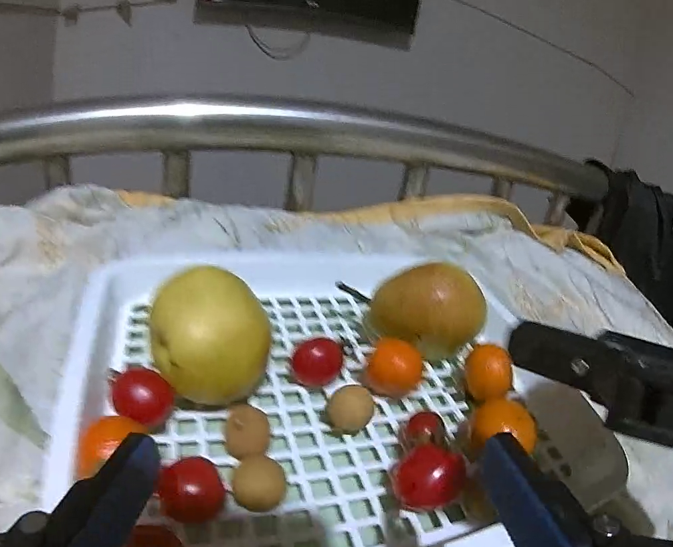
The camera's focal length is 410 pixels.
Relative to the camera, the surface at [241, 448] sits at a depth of 17.4 cm.
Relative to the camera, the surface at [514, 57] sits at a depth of 147.7 cm.
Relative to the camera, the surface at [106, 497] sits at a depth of 7.2 cm.
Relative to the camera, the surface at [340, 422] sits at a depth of 20.7 cm.
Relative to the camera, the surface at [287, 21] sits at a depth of 122.5 cm.
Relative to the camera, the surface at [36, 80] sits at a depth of 93.0 cm.
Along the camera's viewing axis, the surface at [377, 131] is 44.1 cm out.
